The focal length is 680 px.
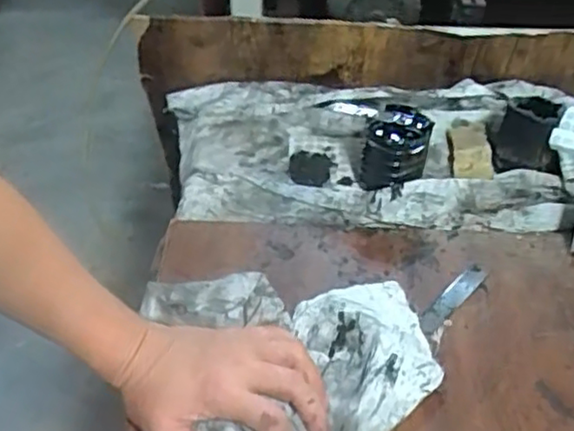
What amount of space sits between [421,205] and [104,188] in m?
1.64

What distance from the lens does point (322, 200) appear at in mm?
678

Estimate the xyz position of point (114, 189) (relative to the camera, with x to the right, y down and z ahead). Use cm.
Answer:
(-53.2, -7.8, 210.6)

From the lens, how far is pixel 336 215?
2.156 feet

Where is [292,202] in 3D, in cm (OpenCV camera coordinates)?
(0.5, -1.3, 67.8)

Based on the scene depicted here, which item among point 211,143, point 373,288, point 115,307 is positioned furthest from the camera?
point 211,143

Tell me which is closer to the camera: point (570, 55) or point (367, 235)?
point (367, 235)

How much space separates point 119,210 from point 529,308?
163.9 cm

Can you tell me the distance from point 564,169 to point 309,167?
25.6 cm

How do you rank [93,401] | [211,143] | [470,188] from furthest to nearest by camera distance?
[93,401] → [211,143] → [470,188]

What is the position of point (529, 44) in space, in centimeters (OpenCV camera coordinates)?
(26.6, -18.7, 74.7)

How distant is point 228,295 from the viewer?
0.55m

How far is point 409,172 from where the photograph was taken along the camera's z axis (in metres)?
0.65

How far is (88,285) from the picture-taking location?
458 mm

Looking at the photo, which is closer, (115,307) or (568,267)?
(115,307)

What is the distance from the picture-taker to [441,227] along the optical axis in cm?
64.6

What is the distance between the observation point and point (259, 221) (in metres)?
0.65

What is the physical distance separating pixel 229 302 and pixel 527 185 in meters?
0.33

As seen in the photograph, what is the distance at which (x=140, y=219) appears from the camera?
6.637 ft

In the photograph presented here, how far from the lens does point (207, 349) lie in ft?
1.58

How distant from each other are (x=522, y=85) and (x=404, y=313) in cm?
34.1

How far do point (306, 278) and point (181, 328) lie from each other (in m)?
0.13

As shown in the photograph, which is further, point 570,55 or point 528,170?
point 570,55
